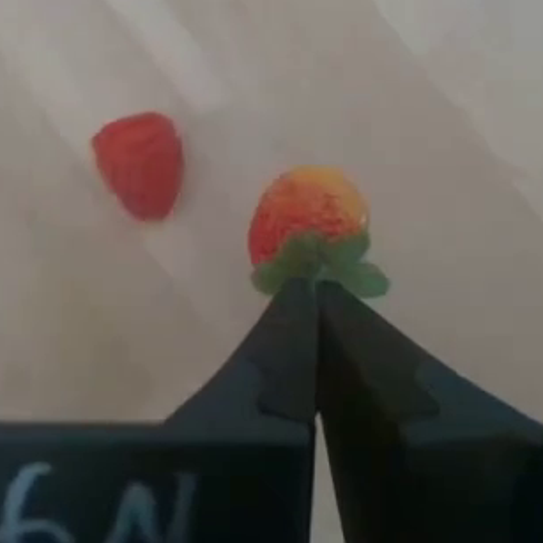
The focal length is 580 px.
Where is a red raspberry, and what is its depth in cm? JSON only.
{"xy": [140, 163], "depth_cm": 14.2}
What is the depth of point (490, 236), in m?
0.162
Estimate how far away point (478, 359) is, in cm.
16.0
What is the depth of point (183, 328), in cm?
15.5
